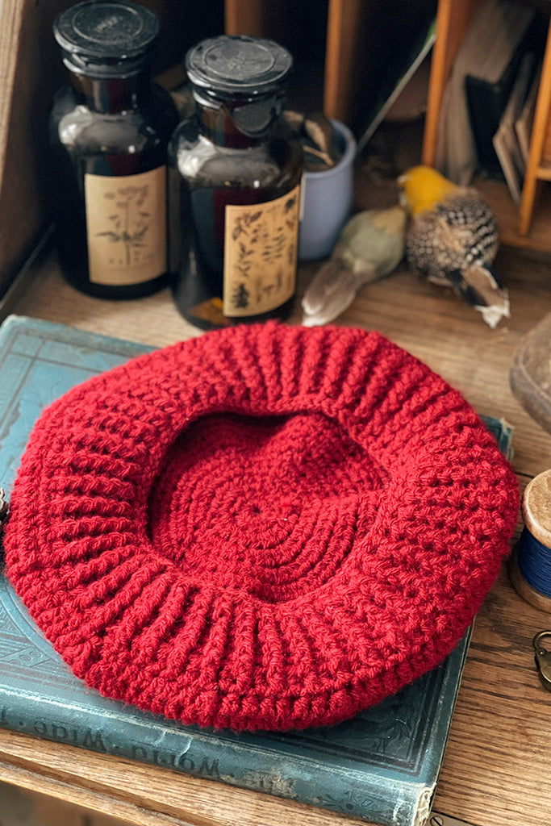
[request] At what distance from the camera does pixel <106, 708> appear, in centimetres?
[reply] 64.2 centimetres
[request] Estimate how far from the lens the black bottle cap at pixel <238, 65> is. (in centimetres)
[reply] 72.8 centimetres
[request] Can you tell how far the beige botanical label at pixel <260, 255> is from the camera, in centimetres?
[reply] 78.0 centimetres
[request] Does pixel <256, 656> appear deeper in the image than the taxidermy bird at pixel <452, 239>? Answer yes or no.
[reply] No
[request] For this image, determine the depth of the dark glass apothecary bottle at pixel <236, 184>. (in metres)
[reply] 0.748 metres
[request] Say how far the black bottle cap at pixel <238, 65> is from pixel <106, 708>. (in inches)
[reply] 12.5 inches
